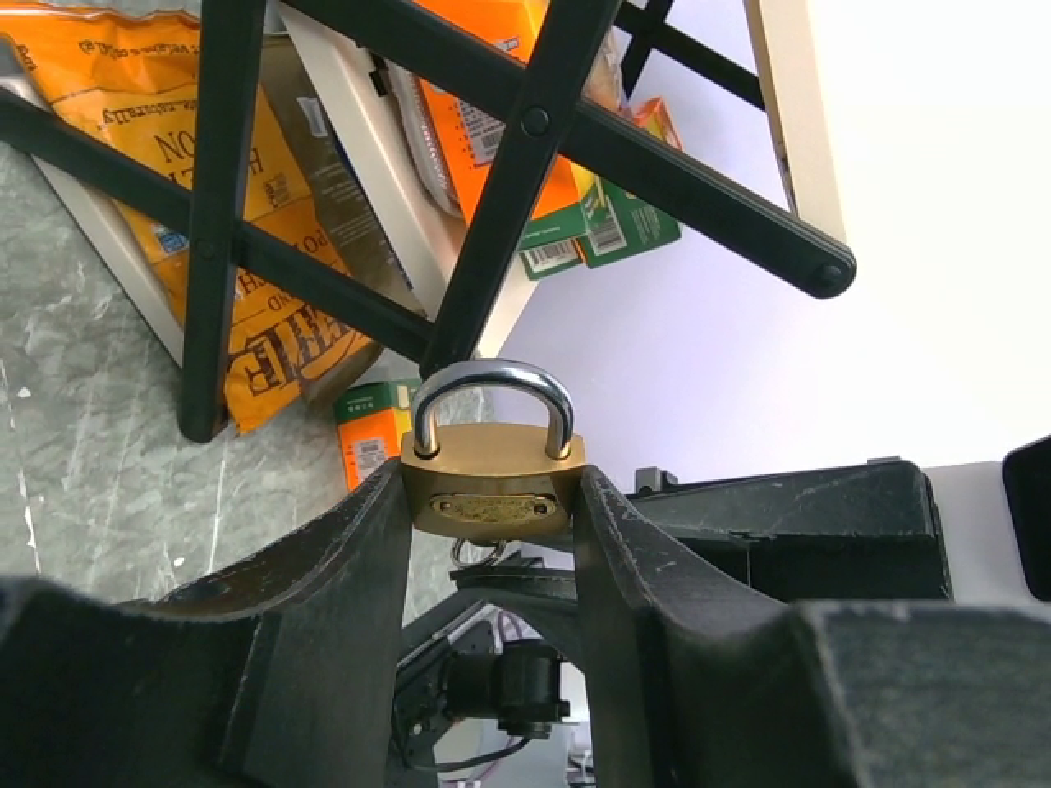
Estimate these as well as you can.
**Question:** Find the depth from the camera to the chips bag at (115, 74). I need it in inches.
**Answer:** 15.3in or so.

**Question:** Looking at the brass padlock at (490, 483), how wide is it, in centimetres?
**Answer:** Just about 3.6cm.

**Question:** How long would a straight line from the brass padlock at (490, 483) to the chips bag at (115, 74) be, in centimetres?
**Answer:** That's roughly 42.1cm.

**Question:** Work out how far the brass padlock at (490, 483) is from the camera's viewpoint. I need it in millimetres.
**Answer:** The camera is 120mm from the brass padlock at (490, 483).

